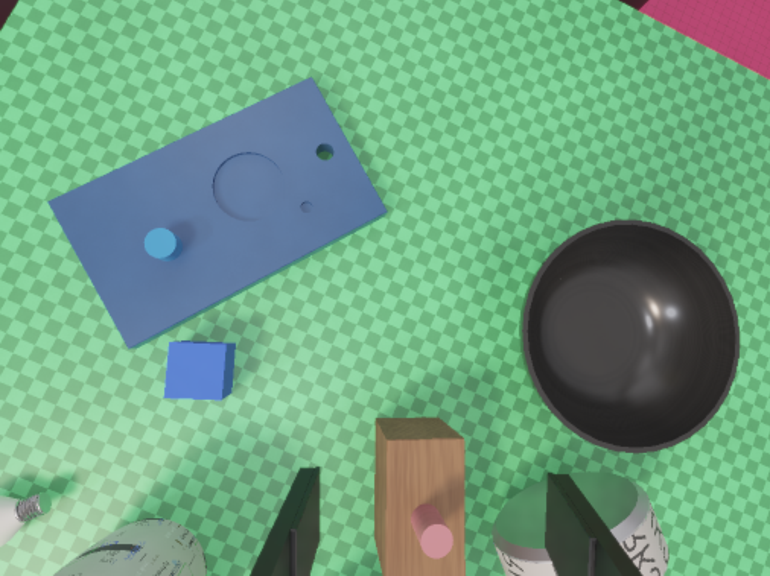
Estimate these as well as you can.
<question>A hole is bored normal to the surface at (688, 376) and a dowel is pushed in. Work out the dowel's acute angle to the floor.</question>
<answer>31°.</answer>
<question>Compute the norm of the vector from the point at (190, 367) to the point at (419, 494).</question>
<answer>13.6 cm.</answer>
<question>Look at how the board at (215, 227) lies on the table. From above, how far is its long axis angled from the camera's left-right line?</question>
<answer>29°.</answer>
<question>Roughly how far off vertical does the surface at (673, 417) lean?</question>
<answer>22°.</answer>
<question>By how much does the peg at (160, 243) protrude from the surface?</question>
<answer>1.3 cm.</answer>
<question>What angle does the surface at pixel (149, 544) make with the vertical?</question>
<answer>4°.</answer>
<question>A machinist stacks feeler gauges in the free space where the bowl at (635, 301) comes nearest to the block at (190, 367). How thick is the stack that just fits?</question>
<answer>16.0 cm.</answer>
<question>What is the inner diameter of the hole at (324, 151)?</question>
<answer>1.1 cm.</answer>
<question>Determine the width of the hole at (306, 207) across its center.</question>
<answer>0.7 cm.</answer>
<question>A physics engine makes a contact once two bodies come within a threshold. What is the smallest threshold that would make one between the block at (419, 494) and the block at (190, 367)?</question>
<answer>8.7 cm.</answer>
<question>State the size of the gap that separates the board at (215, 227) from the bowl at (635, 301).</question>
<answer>9.4 cm.</answer>
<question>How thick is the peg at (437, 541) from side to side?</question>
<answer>1.4 cm.</answer>
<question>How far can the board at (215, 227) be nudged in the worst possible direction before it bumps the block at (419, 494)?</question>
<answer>10.6 cm.</answer>
